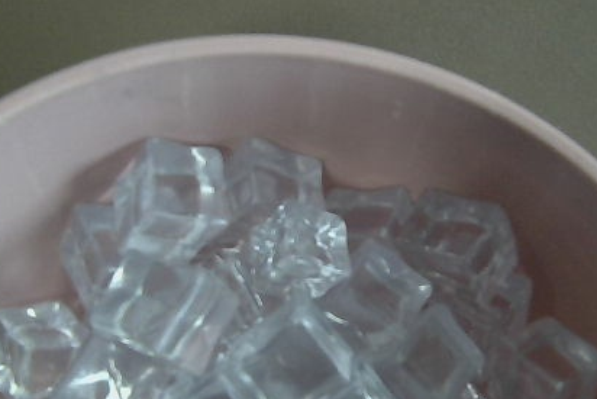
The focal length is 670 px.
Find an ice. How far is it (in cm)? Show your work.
Location: (35, 344)
Opposite edges: (3, 392), (52, 302)
Apparent size = √((52 − 3)² + (392 − 302)²) = 102 px
Physical size ≈ 2.6 cm
Depth = focal length × physical size / apparent size = 670 × 2.6 / 102 = 17.1 cm
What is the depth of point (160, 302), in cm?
16.3
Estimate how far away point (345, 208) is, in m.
0.182
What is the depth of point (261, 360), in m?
0.163
